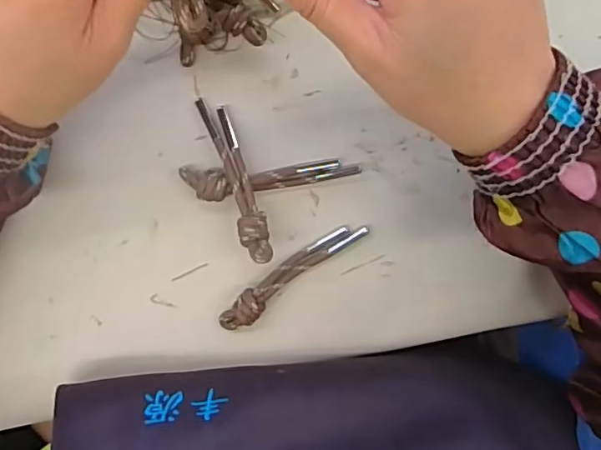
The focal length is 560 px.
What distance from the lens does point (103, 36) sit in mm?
204

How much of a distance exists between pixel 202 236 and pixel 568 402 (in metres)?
0.222

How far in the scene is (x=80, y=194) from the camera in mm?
297

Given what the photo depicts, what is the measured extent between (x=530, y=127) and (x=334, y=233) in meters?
0.132

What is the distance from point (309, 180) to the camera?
0.300m

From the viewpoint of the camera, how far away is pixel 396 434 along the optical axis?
268 millimetres

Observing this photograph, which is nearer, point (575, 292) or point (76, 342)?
point (575, 292)

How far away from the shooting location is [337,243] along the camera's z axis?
307 mm

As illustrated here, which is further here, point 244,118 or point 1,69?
point 244,118

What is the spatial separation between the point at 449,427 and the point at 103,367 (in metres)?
0.183

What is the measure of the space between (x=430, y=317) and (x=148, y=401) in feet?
0.504

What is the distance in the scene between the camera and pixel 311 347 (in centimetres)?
30.5

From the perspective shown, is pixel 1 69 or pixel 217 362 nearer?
pixel 1 69

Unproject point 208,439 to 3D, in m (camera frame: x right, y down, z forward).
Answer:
(-0.043, 0.099, 0.261)

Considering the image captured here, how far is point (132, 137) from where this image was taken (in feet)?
0.971

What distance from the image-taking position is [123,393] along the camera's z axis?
0.271 metres

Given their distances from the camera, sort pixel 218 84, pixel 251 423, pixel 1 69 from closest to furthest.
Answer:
pixel 1 69 < pixel 251 423 < pixel 218 84

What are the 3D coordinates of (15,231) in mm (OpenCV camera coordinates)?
(-151, 3, 298)

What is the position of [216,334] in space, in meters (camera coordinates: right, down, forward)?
(-0.045, 0.059, 0.304)

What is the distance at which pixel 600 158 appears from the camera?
8.15 inches

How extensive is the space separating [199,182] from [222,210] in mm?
22

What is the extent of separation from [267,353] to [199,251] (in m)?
0.067

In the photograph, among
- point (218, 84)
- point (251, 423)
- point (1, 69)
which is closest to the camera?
point (1, 69)
